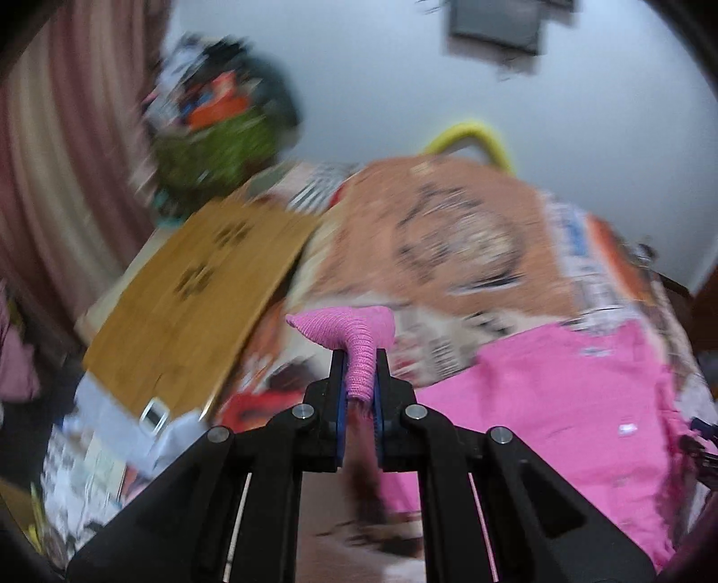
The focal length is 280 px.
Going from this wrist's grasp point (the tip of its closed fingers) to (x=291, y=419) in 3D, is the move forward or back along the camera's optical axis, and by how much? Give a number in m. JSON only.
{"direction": "back", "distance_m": 0.059}

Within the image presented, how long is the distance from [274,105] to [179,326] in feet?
3.904

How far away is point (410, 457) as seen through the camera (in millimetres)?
63

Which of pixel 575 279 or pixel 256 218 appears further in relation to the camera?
pixel 256 218

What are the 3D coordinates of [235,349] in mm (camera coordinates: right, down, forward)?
(-176, 84, 355)

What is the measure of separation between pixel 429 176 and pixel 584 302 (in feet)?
1.195

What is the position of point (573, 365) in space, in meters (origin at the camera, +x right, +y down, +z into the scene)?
(0.241, 0.086, 0.235)

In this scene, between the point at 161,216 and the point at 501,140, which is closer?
the point at 501,140

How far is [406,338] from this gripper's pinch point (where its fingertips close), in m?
0.230

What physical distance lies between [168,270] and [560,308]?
0.689m

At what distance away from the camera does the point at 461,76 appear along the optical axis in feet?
2.820

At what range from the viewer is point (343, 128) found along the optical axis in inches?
47.32

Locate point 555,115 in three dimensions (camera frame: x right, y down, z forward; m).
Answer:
(0.874, -0.783, 0.812)

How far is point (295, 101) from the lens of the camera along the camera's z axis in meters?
1.102

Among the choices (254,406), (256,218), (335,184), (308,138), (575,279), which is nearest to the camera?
(254,406)

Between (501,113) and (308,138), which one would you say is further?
(308,138)

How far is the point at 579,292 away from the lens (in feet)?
1.091

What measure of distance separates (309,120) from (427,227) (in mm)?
1128

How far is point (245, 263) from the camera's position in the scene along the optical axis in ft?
1.522

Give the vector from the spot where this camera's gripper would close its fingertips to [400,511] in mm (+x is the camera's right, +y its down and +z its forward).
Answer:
(32, 142, 36)

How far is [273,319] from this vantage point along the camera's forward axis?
41.7 cm

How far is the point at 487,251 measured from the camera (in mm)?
421

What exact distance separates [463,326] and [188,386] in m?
0.388

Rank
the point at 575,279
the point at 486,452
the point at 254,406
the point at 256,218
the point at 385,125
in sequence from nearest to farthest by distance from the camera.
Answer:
the point at 486,452, the point at 254,406, the point at 575,279, the point at 256,218, the point at 385,125

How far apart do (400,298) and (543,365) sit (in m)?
0.208

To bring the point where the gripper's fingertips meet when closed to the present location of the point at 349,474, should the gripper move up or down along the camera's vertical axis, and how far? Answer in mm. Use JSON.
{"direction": "down", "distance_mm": 116}

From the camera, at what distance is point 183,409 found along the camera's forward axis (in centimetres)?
28.8
